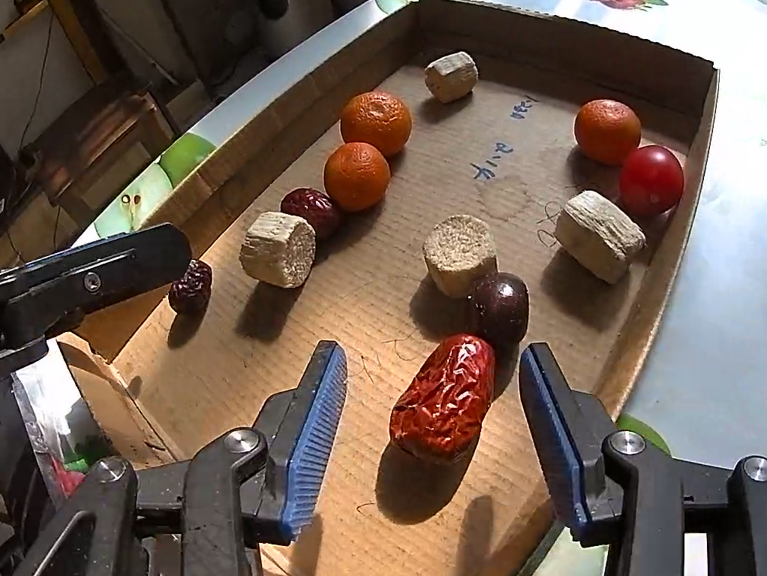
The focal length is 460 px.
### If the big red date were pushed to the shallow cardboard tray seen at (537, 215), would it move closer to the viewer or farther from the viewer?
(A) farther (B) closer
A

### Which direction, right or left, gets the red tomato seen at (653, 178) over to the dark plum?
(A) left (B) right
A

### To get the red tomato seen at (653, 178) over to the shallow cardboard tray seen at (537, 215), would it have to go right or left in the image?
(A) left (B) right
A

### In the picture, is the red tomato seen at (653, 178) further left or further right than the big red date?
(A) right (B) left
A

### Up or down: where is the shallow cardboard tray seen at (537, 215) in the image relative to the big red date?
(A) down (B) up
B

### Which vertical direction in the frame gets the dark plum over to the big red date?
(A) down (B) up
A

### In this photo, which way must the big red date travel vertically to reach the red tomato seen at (653, 178): up or down?
(A) up (B) down
A

